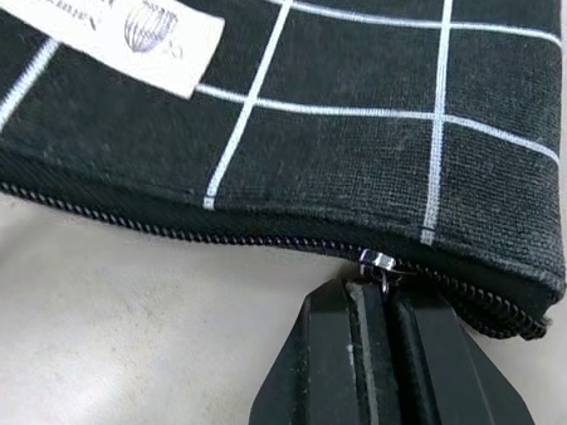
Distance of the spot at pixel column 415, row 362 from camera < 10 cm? Yep.
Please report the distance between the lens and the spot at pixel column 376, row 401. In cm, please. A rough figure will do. 6 cm.
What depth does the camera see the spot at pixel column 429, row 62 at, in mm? 104 mm.
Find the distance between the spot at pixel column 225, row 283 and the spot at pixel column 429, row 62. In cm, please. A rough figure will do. 6 cm.
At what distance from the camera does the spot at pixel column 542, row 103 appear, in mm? 97 mm.
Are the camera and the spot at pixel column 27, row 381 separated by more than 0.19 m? Nope.
